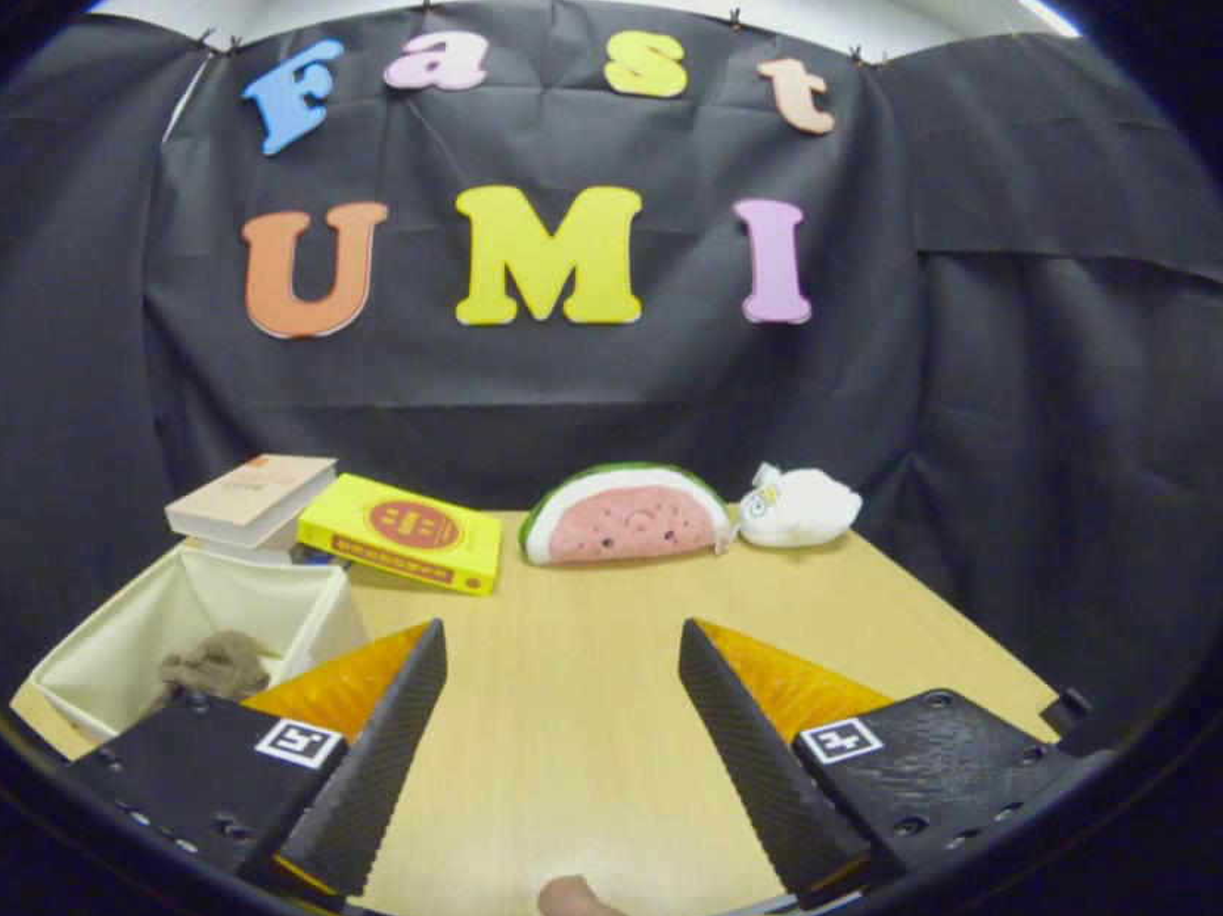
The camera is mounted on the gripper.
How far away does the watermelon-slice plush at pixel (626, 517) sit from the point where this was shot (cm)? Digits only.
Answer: 62.6
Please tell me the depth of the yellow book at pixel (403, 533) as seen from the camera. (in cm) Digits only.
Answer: 57.7
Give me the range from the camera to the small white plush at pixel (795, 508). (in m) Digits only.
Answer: 0.641
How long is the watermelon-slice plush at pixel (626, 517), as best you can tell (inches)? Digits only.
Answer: 10.7
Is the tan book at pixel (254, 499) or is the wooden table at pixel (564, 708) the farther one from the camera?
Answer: tan book
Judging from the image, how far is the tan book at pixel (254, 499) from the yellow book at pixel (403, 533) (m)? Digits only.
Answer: 0.237
